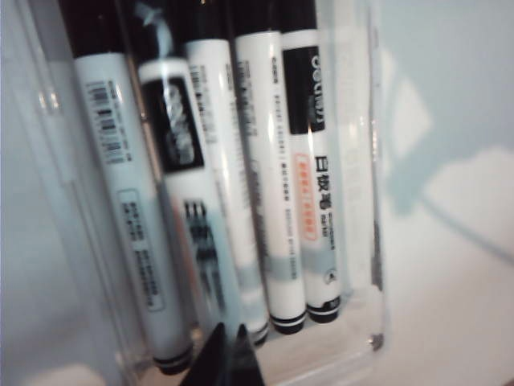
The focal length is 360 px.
**Question:** How much reach is still needed along the approach axis to get level with the grooves @ (361, 161)? Roughly is fine.
**Answer:** 80 millimeters.

**Question:** How much reach is still needed along the approach axis to get level with the markers @ (283, 185)? Roughly is fine.
**Answer:** 51 millimeters.

**Question:** Is the robot's tool lined up with the markers @ (283, 185), allowing 44 millimeters of error? True or false?
**Answer:** True.

**Question:** Is it an upward or downward move in the gripper's image to point at the grooves @ (361, 161)?
**Answer:** Up.

**Question:** State whether the grooves @ (361, 161) appears left or right of the gripper.
**Answer:** Right.

